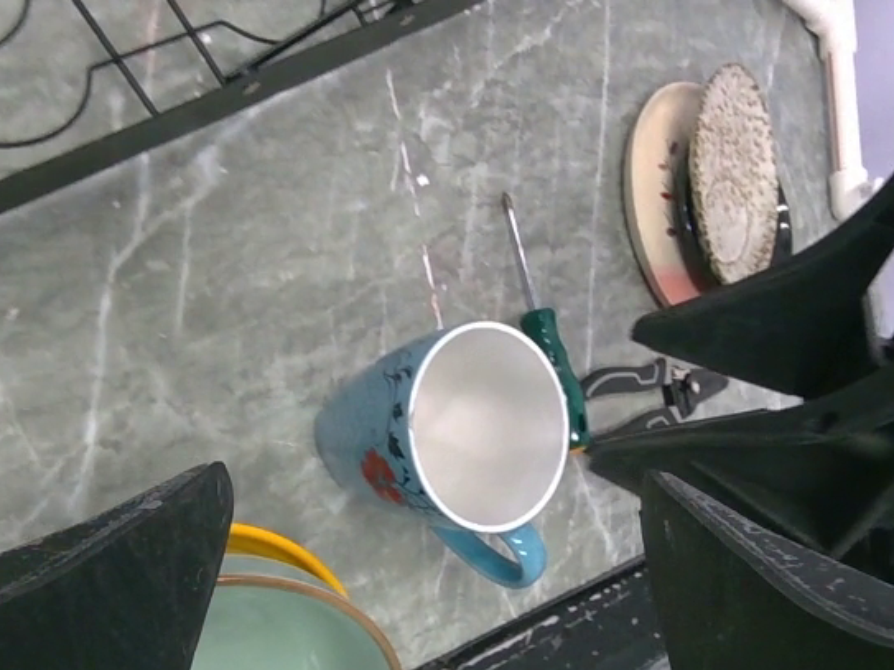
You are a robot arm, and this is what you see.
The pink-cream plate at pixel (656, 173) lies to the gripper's right.
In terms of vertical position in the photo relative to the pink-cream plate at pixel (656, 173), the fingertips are further down.
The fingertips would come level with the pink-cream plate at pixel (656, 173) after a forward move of 377 millimeters.
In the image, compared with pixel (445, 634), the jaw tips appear higher.
